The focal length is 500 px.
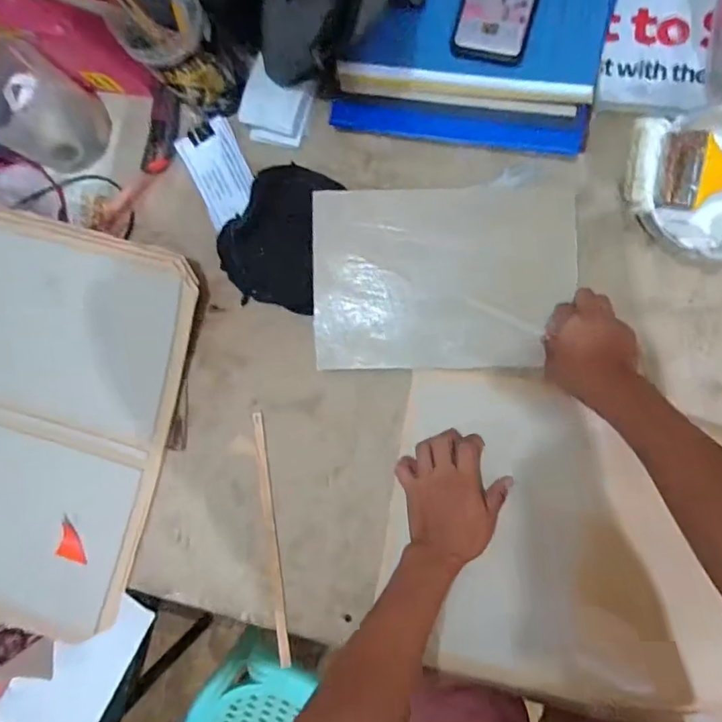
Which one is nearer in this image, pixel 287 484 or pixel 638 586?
pixel 638 586

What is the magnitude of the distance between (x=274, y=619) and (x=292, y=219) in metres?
0.469

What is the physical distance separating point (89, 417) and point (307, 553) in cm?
31.2

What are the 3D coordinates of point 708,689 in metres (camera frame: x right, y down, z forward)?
(0.337, 0.318, 0.469)

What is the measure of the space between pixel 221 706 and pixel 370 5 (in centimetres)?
113.8

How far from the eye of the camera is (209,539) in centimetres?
63.7

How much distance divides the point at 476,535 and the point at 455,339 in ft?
0.698

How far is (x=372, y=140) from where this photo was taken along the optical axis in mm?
599

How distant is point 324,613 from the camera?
59.5 cm

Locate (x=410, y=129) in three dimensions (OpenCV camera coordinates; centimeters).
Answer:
(6.0, -27.0, 58.0)

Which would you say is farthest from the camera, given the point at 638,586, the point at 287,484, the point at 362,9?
the point at 287,484

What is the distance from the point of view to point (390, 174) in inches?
23.41

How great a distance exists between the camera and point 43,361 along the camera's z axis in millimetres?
638

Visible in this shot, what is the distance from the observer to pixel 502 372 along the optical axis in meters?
0.565

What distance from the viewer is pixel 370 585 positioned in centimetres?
58.1

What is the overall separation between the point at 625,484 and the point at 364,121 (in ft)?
1.647

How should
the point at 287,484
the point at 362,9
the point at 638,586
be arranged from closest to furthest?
the point at 362,9, the point at 638,586, the point at 287,484

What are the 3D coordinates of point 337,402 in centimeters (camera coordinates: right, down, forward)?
(-2.5, 4.9, 59.9)

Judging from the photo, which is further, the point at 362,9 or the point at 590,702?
the point at 590,702

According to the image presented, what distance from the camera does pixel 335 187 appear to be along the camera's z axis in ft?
1.969

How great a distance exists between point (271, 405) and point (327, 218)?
0.231 meters

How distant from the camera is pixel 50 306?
0.614 metres

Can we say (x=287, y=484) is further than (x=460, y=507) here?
Yes
